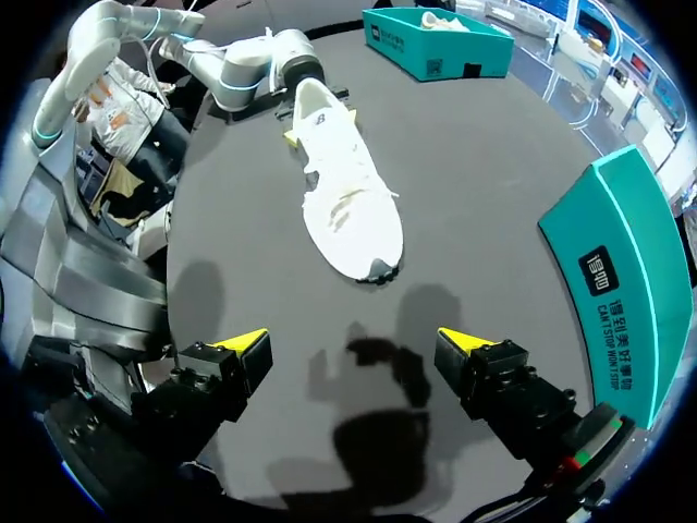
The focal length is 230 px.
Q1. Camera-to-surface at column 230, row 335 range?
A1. 274 mm.

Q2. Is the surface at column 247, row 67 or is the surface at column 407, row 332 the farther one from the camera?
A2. The surface at column 247, row 67.

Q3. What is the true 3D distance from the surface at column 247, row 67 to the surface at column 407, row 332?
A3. 552 mm.

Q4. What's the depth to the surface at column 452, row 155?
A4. 322 mm.

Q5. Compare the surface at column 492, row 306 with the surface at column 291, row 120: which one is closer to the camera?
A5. The surface at column 492, row 306.

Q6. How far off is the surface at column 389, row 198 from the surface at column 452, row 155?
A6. 173 mm.

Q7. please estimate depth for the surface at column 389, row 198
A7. 241 mm.

